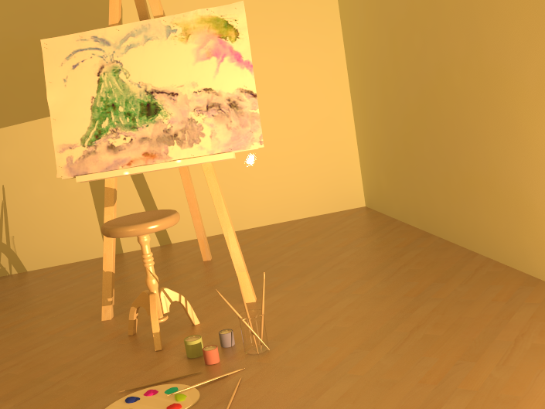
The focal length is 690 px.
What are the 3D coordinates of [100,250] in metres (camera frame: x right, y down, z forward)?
(-1.26, 0.33, 4.96)

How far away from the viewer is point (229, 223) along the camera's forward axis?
337 centimetres

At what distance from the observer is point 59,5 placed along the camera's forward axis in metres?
4.68

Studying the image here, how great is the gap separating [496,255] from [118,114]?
1987 millimetres

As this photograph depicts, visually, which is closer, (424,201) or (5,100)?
(424,201)

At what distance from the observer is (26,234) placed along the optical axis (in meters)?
4.84

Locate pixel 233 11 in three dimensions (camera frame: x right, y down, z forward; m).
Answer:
(-0.19, -0.93, 3.34)

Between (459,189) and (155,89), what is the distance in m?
1.67

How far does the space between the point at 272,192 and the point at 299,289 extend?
5.85 feet

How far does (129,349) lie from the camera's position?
2957 mm

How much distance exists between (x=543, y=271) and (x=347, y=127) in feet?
7.91

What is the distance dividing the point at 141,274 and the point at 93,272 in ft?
1.50

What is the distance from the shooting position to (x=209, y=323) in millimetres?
3144

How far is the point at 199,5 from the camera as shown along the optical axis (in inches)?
192

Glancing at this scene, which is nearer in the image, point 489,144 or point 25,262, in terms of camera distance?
point 489,144

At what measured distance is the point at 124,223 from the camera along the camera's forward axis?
119 inches

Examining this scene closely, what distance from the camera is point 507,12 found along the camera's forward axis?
2.95 m

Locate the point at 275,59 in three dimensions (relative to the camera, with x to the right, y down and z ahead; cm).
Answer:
(2, -106, 503)

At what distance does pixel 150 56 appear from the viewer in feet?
11.1

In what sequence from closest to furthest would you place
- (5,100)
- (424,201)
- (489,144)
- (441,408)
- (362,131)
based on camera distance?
(441,408)
(489,144)
(424,201)
(5,100)
(362,131)

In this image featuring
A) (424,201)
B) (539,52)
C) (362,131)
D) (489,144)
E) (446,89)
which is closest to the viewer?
(539,52)

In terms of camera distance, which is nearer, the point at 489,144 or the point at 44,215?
the point at 489,144

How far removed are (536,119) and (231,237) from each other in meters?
1.46
